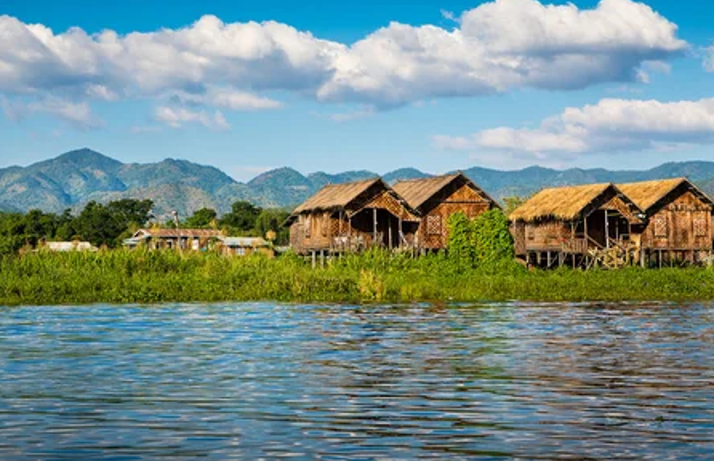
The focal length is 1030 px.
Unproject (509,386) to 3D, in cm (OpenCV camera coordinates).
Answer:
(209, 214, 1416)

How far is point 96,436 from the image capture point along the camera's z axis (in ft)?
34.0

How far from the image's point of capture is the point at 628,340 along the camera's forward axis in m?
21.4

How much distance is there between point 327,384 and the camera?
14.5 meters

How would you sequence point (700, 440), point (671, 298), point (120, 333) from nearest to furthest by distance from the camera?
point (700, 440) < point (120, 333) < point (671, 298)

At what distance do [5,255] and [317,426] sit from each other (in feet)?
88.4

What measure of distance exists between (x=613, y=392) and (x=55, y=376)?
26.4 ft

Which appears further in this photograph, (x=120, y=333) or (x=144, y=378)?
(x=120, y=333)

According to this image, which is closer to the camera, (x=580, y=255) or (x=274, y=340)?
(x=274, y=340)

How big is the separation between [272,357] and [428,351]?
2934 millimetres

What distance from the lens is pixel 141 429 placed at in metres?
10.8

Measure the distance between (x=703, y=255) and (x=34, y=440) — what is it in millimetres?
59072

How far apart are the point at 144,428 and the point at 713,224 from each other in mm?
65444

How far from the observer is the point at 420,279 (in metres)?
38.2

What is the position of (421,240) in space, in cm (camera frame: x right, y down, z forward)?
(371, 60, 5898)

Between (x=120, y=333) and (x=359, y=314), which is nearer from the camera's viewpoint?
(x=120, y=333)

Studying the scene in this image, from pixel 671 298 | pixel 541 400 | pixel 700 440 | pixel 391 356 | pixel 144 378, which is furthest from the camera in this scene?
pixel 671 298

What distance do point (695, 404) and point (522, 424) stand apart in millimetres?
2836

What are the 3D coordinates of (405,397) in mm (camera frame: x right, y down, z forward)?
(624, 2141, 13203)

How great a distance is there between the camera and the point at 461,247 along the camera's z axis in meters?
51.9

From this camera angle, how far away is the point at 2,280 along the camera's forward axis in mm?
33738

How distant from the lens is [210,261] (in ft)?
121

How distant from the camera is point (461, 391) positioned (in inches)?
541
